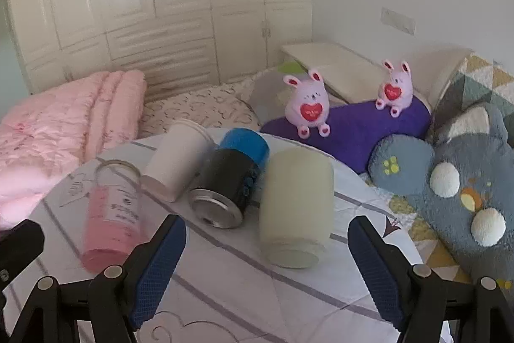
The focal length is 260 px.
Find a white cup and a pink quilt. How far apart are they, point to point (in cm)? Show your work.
White cup: at (185, 147), depth ≈ 31.3 cm
Pink quilt: at (61, 126), depth ≈ 80.0 cm
Offset in the image plane ≈ 72.6 cm
Depth offset = 80.0 − 31.3 = 48.7 cm
Straight-line distance = √(offset in the image plane² + depth offset²) = √(72.6² + 48.7²) = 87.4 cm
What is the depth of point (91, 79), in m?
1.168
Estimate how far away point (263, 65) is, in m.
1.990
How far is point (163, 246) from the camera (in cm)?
8.8
